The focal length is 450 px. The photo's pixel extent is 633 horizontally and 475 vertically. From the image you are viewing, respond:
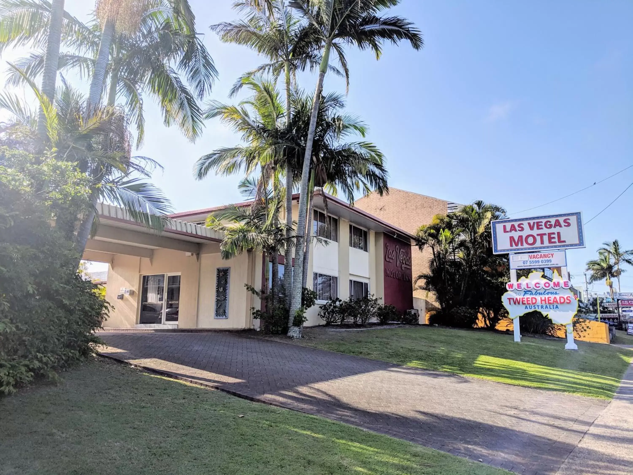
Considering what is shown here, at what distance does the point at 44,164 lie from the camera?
6.22m

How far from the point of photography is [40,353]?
5934 millimetres

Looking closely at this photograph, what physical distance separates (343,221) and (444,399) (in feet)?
44.8

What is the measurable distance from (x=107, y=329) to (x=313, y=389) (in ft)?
43.0

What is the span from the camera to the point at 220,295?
16.0 m

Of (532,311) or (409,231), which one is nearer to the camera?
(532,311)

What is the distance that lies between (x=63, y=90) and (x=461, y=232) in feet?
65.7

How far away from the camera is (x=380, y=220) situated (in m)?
22.3

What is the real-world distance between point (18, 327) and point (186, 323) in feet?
36.4

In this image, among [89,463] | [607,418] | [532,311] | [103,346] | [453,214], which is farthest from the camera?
[453,214]

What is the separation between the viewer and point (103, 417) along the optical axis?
4879 mm

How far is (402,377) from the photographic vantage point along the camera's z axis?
30.2 ft

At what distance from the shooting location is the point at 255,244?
525 inches

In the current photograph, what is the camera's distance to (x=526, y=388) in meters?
9.12

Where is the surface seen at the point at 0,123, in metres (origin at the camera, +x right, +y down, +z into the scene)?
(-5.28, -1.90, 7.44)

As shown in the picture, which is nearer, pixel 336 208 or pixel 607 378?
pixel 607 378

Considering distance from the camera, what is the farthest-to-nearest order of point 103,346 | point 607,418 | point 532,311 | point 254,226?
point 532,311, point 254,226, point 103,346, point 607,418

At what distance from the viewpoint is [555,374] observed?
10.8m

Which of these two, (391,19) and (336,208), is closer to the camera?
(391,19)

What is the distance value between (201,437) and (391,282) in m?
20.7

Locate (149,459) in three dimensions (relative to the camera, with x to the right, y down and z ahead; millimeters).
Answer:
(-1490, 1980, 3965)

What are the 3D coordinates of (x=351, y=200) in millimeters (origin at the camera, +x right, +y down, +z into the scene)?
(1202, -1275, 15414)

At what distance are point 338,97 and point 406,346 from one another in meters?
8.33
